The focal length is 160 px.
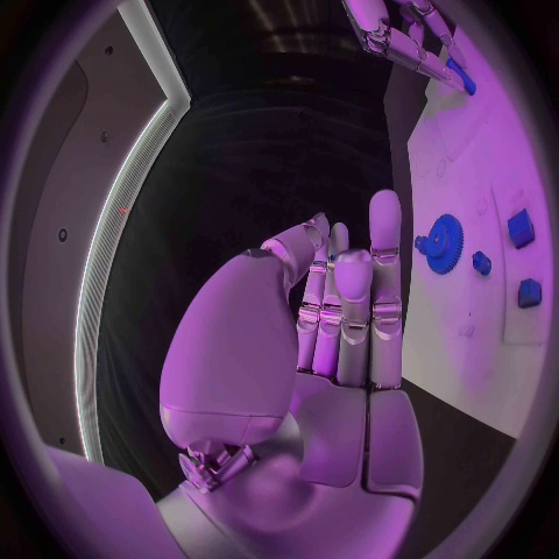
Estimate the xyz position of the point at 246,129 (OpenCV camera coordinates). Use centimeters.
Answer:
(-20.4, -69.4, 74.7)

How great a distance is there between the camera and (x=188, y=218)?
0.728 m

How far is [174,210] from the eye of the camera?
0.763 metres

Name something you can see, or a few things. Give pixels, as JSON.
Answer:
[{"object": "long bright light strip", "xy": [115, 245]}]

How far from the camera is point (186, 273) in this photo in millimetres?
678

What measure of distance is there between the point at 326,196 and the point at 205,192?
60.4 centimetres

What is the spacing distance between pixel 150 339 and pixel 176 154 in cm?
100.7

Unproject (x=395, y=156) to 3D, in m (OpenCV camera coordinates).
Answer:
(0.309, -0.270, 0.316)

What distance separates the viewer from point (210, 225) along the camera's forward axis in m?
0.691

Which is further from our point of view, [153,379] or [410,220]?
[153,379]

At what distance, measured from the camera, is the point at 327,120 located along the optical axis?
66.9 centimetres

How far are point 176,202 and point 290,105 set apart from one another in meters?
0.814

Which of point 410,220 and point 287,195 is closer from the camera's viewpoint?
point 410,220

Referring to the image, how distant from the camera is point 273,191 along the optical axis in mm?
655

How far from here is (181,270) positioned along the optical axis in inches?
27.02

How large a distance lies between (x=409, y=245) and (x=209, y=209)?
0.792m

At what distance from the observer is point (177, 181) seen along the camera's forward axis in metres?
0.801

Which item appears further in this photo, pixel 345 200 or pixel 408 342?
pixel 345 200
